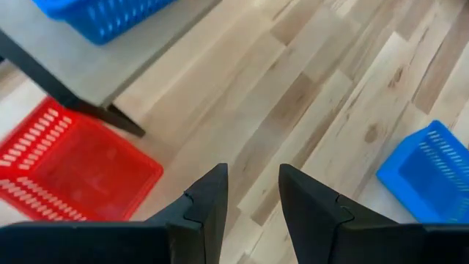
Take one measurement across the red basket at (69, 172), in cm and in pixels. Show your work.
Actual size: about 15.1 cm
Edge pixels: (11, 133), (130, 215)
Size in the image = sqrt((130 - 11)^2 + (215 - 133)^2) = 145 px
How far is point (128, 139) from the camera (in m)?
0.32
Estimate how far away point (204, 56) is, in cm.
36.4
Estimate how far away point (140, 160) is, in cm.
31.9
